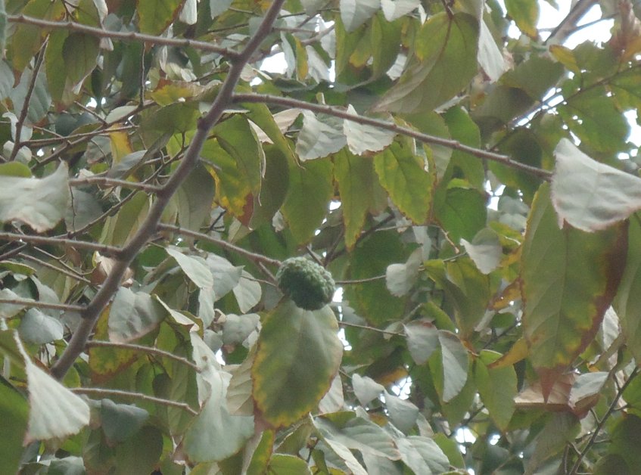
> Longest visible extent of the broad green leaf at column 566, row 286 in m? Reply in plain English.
Roughly 0.097 metres.
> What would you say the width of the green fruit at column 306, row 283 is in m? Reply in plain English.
Roughly 0.033 metres.
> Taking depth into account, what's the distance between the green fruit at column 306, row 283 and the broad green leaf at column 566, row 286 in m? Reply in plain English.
Estimated: 0.154 metres.
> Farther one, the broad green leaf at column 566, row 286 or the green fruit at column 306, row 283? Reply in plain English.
The more distant is the green fruit.
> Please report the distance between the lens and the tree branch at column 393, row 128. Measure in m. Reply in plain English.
0.602 metres.
